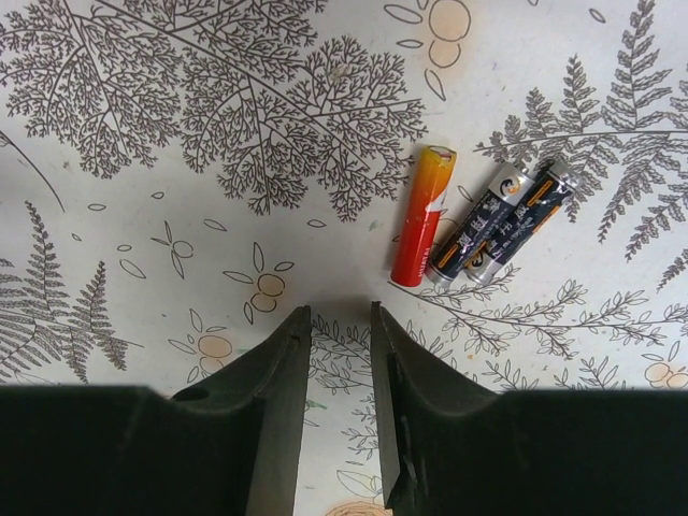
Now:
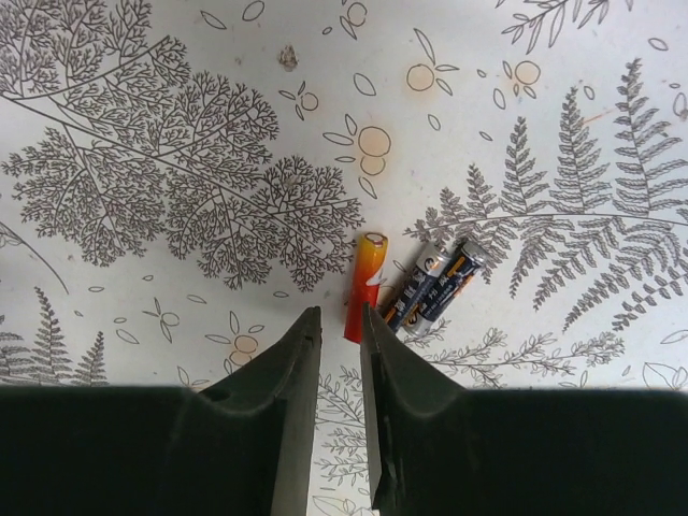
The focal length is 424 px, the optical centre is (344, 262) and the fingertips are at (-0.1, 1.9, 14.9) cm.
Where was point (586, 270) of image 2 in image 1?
out of view
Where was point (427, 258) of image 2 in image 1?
[504, 180]
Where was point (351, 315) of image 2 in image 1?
[400, 254]
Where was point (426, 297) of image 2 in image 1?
[497, 232]
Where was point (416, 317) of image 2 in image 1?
[482, 258]
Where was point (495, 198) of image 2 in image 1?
[597, 106]
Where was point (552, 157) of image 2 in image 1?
[682, 49]
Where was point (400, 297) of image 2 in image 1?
[465, 230]
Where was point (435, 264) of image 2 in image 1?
[515, 188]
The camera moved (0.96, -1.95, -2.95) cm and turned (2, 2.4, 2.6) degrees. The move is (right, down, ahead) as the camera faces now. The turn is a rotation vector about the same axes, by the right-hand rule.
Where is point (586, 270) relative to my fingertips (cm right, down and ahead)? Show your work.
Same point in image 1: out of view, so can't triangulate
Depth by eye ≈ 16.4 cm
Right of the camera = (x - centre x) · depth / focal length = (586 - 344) · 16.4 / 424 = 9.4 cm
Down from the camera = (y - centre y) · depth / focal length = (270 - 262) · 16.4 / 424 = 0.3 cm
Offset = (right, down, depth) - fingertips = (9.4, 0.3, 16.4) - (-0.1, 1.9, 14.9) = (9.5, -1.6, 1.5) cm
Would the fingertips close on that exact spot? no
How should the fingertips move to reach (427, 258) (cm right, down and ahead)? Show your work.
Same point in image 1: (504, 180)
Lens distortion: small
Corrected for the turn = (504, 180) rotated by (-2, -2.4, -2.6) degrees = (480, 190)
Parallax in y = 190 - 258 = -68 px
Pixels from centre = 190 - 262 = -72 px
Depth = (focal length · move down - pixels from centre · move ahead) / parallax = (424 · (-1.95) - (-72) · (-2.95)) / (-68) = (-826.8 - 212.4) / (-68) = -1039.2 / (-68) = 15.3 cm
Right of the camera = (x - centre x) · depth / focal length = (427 - 344) · 15.3 / 424 = 3.0 cm
Down from the camera = (y - centre y) · depth / focal length = (258 - 262) · 15.3 / 424 = -0.1 cm
Offset = (right, down, depth) - fingertips = (3.0, -0.1, 15.3) - (-0.1, 1.9, 14.9) = (3.1, -2.0, 0.4) cm
Would the fingertips close on that exact spot? no
